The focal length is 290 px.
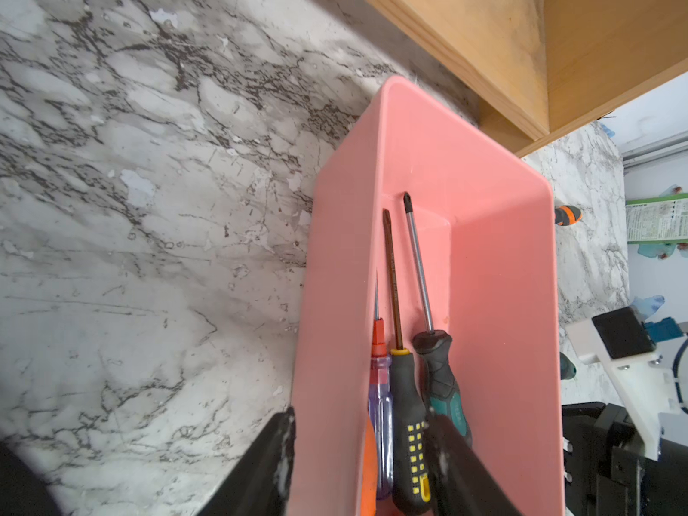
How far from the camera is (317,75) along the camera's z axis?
20.9 centimetres

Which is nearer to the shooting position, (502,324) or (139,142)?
(139,142)

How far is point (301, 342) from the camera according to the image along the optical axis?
0.559 feet

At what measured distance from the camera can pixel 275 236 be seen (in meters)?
0.181

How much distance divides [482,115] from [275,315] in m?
0.285

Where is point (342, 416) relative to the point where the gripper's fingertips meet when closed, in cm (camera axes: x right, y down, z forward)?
(-0.5, 0.4, 1.4)

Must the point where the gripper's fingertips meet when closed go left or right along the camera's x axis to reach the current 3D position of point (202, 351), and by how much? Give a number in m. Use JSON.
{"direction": "left", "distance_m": 0.078}

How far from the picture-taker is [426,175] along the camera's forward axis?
0.633 feet

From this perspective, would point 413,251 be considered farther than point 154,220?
Yes

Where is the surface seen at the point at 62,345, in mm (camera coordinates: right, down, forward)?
(-119, 35, 128)

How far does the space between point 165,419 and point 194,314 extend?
1.88 inches

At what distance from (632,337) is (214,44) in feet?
1.042

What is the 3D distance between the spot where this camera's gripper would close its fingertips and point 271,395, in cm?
9.2

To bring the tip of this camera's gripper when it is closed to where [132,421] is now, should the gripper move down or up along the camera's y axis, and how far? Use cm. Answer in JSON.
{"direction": "down", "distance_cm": 1.9}

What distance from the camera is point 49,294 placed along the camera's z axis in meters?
0.128

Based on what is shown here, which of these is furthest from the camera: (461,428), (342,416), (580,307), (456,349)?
(580,307)

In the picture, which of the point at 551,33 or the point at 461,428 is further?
the point at 551,33

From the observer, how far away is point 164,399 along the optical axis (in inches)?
5.67

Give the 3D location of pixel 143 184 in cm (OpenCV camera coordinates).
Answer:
(-9.9, -3.4, 14.9)

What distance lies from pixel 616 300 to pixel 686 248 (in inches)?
7.97

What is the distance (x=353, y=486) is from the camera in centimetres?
9.6

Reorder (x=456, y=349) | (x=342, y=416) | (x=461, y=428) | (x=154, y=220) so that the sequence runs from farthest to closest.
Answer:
(x=456, y=349) > (x=461, y=428) > (x=154, y=220) > (x=342, y=416)

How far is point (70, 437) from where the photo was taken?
12.6 cm

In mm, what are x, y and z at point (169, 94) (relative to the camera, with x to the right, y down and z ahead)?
(-92, -81, 160)

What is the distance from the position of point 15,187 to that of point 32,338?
59 mm

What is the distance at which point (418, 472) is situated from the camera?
0.168m

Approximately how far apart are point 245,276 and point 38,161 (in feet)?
0.317
